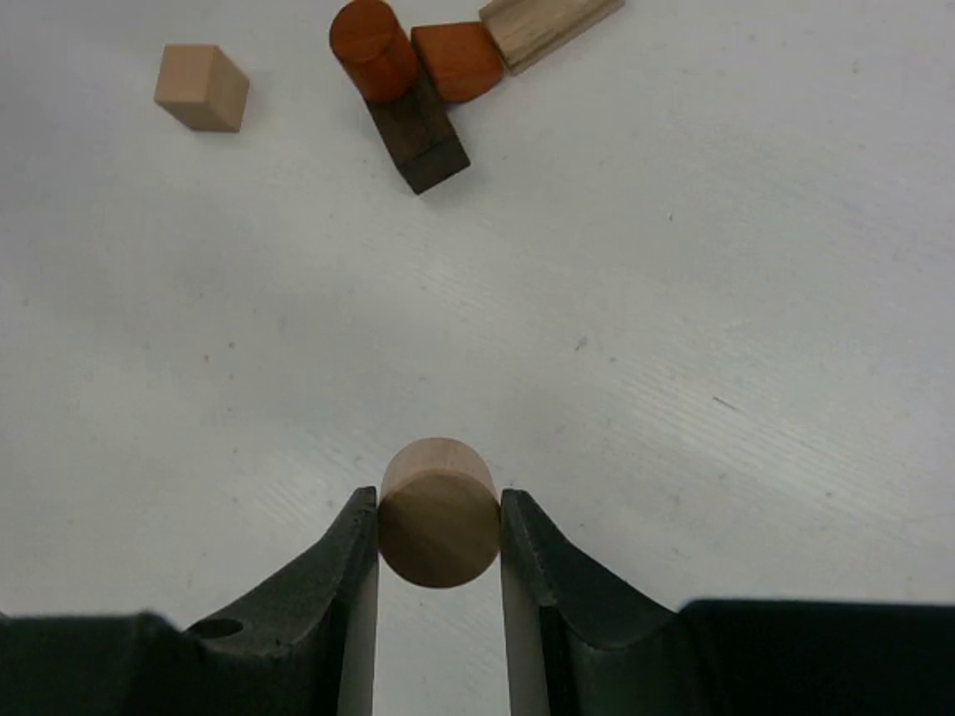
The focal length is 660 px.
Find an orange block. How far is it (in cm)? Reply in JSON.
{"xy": [460, 57], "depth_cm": 28.6}
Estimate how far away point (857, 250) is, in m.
0.251
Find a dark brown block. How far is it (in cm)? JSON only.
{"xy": [415, 125], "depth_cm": 27.4}
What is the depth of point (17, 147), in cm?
35.8
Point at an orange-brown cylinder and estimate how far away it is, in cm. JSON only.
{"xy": [366, 37], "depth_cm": 25.3}
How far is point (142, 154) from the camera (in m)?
0.335
